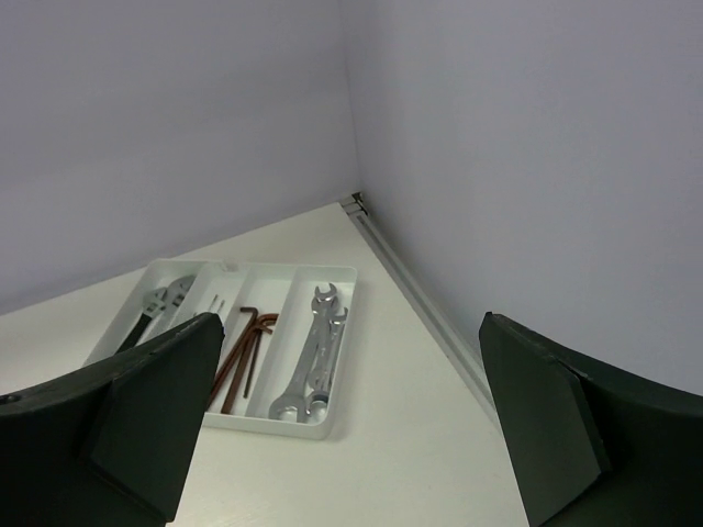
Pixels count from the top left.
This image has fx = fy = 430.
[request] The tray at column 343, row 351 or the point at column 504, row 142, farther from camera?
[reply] the tray at column 343, row 351
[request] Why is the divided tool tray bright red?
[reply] It isn't red; it's white.
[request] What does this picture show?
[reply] A robot gripper's dark fingers frame a white divided tray of hand tools sitting on a pale tabletop.
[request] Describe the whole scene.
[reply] A pale work surface sits in a corner between two plain, light-coloured walls or panels. A divided organizer on it holds wrenches and bent, copper-coloured keys in separate compartments. Two dark gripper fingers reach in from the lower left and lower right.
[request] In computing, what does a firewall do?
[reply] A firewall monitors network traffic and blocks connections that its rules don't allow.
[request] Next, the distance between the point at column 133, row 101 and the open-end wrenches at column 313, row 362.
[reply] around 476 millimetres
